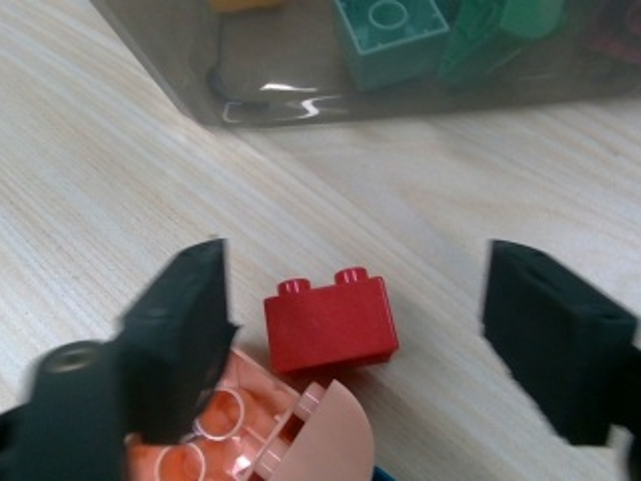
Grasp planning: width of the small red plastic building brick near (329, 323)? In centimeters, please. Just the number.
2.0
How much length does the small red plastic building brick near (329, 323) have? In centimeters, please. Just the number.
3.1
